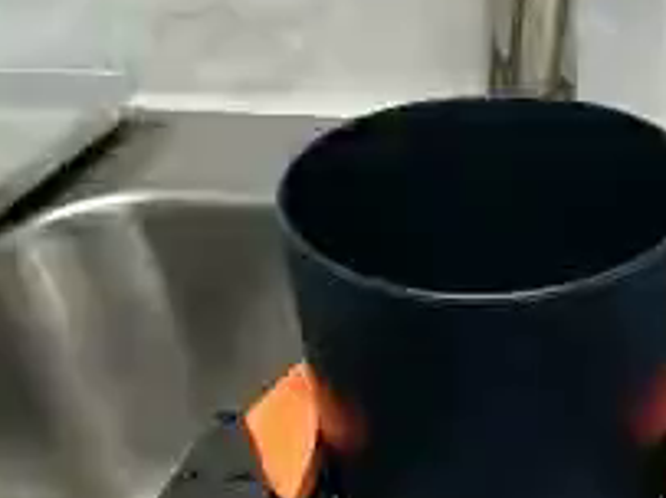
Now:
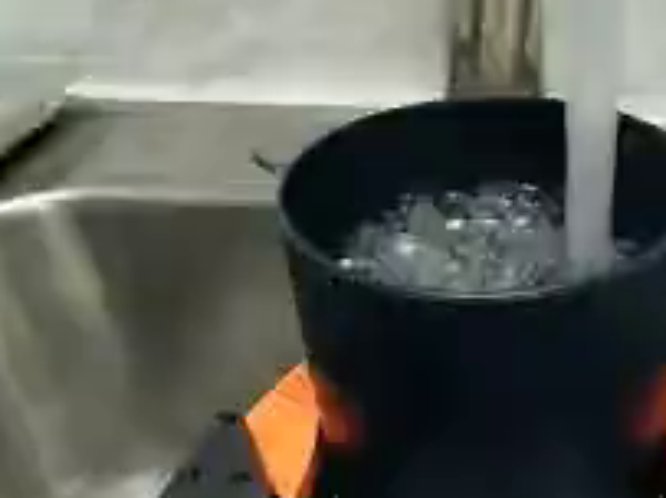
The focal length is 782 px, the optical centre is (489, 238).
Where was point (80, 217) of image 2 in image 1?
[144, 219]
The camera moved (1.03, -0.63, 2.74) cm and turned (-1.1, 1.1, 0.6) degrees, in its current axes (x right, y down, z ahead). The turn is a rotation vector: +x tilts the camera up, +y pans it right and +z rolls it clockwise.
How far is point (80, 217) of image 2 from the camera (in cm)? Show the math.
Same point in image 1: (144, 219)
Lens distortion: small
Corrected for the turn = (144, 219) rotated by (1.1, -1.1, -0.6) degrees = (125, 207)
Disparity in x = 125 - 80 = 45 px
Pixels from centre = 125 - 489 = -364 px
Depth = (focal length * move right - pixels from centre * move ahead) / disparity = (782 * 1.03 - (-364) * 2.74) / 45 = (805.46 - (-997.36)) / 45 = 1802.82 / 45 = 40.1 cm
